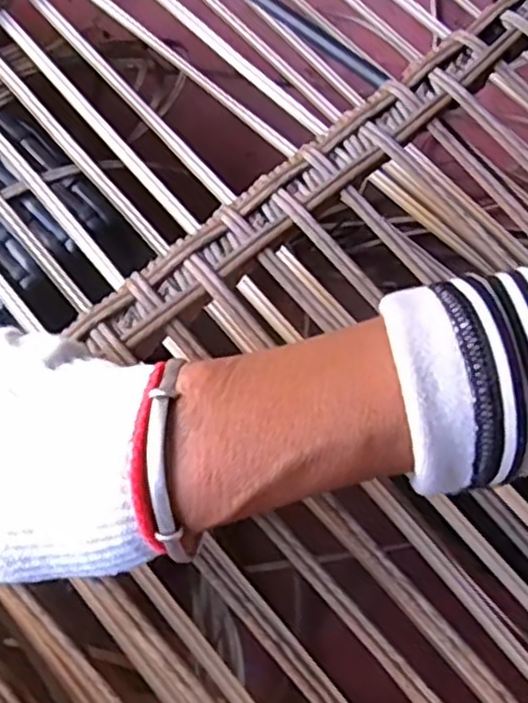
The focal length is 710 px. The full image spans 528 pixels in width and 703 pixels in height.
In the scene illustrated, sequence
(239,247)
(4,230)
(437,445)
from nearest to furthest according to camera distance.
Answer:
(437,445)
(239,247)
(4,230)

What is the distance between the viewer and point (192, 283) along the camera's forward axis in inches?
12.64

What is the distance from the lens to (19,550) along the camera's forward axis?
0.755 ft

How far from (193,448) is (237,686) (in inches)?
6.92

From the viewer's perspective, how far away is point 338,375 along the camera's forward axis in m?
0.229

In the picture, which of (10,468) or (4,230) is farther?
(4,230)

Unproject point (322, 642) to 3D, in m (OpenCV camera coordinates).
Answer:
(0.029, 0.138, 0.354)

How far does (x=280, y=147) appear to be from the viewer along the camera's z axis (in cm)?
40.8

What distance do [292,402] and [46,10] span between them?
0.368 m

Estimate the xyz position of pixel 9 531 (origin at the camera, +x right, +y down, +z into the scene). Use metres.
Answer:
(-0.077, 0.054, 0.228)

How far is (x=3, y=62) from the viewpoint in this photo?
17.25 inches

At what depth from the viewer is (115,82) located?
433 mm

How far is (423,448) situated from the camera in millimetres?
221

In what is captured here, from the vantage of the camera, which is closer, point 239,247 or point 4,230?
point 239,247

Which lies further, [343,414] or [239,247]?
[239,247]

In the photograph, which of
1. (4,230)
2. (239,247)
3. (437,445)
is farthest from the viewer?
(4,230)

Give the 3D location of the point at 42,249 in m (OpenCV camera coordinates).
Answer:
(-0.123, -0.058, 0.402)

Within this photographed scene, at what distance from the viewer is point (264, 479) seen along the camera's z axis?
0.221m

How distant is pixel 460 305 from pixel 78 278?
0.242m

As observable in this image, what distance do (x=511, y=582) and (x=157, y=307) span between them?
21.9cm

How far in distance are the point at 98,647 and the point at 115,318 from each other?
0.466 feet

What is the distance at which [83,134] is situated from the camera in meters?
0.429

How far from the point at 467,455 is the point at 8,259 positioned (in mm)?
290
